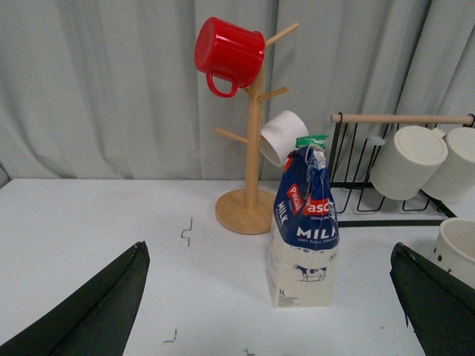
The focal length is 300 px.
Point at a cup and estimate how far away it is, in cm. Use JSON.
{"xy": [230, 51], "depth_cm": 35.9}
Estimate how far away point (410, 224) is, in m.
0.519
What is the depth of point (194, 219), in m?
0.525
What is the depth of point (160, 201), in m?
0.573
